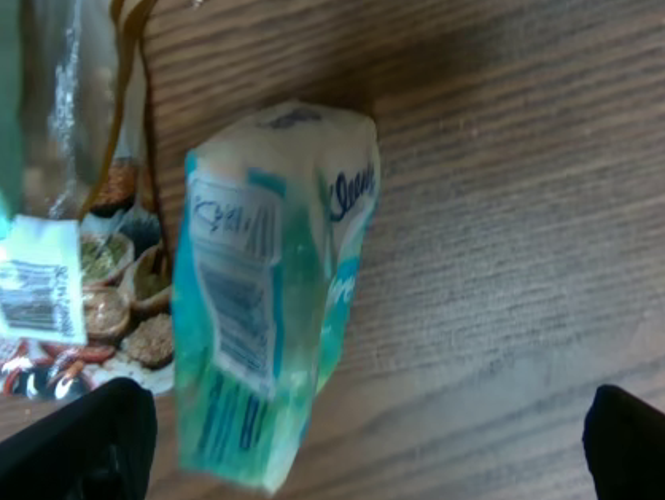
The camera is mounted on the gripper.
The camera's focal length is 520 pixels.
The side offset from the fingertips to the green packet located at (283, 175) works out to 1.1 cm left.
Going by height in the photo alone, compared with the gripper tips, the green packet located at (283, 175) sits higher.
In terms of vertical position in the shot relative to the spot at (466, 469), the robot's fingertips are further up.
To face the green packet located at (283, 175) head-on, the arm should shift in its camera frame up.
